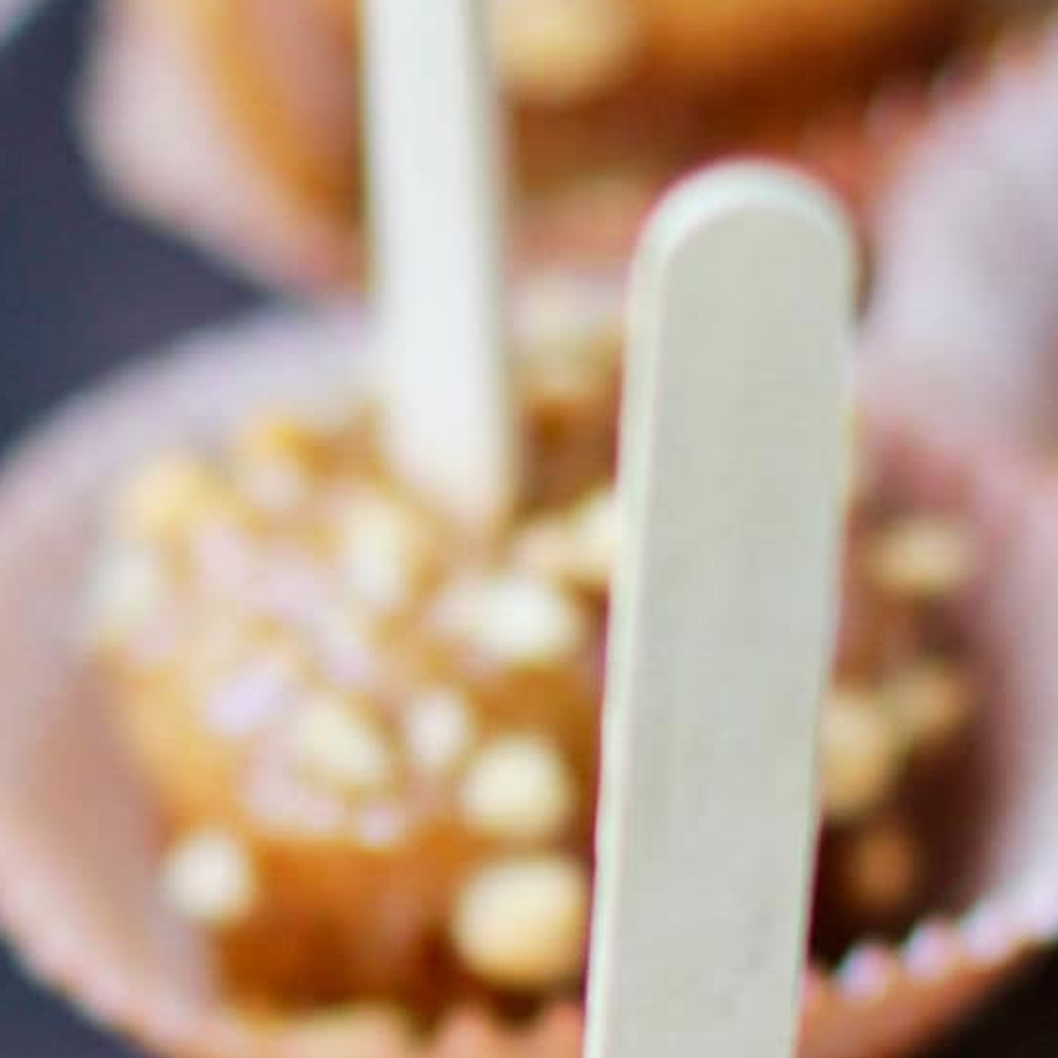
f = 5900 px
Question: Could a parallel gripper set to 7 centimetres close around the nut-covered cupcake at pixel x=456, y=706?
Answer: Yes

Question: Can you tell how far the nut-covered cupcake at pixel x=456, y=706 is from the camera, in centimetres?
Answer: 34.1

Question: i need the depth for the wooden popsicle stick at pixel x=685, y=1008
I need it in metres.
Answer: 0.252

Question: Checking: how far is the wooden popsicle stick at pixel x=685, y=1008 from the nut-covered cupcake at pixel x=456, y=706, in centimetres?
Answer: 9.2

